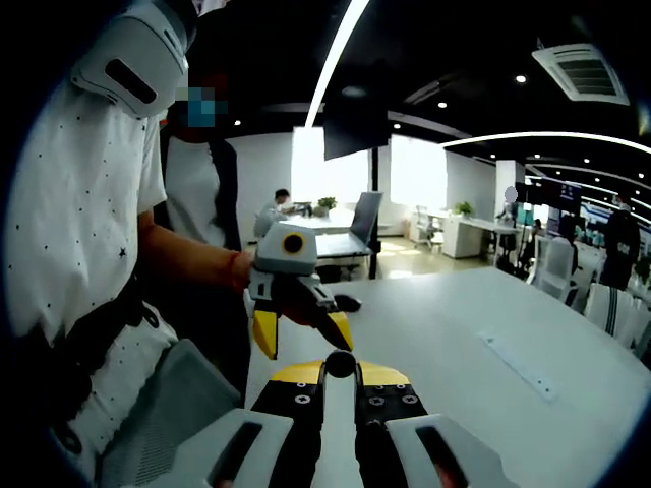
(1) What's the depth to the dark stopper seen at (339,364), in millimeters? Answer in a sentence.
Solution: From the lens, the dark stopper seen at (339,364) is about 117mm away.
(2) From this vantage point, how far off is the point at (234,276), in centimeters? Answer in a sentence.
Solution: From the viewpoint of this photo, the point at (234,276) is 32.9cm away.
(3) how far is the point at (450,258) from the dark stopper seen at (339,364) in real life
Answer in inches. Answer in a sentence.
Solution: A straight line from the dark stopper seen at (339,364) to the point at (450,258) would be 164.5in long.
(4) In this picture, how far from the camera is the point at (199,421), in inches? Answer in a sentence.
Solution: The camera sees the point at (199,421) at a depth of 8.2in.
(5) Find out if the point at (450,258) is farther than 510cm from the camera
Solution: no
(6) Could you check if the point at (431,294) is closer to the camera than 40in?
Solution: yes
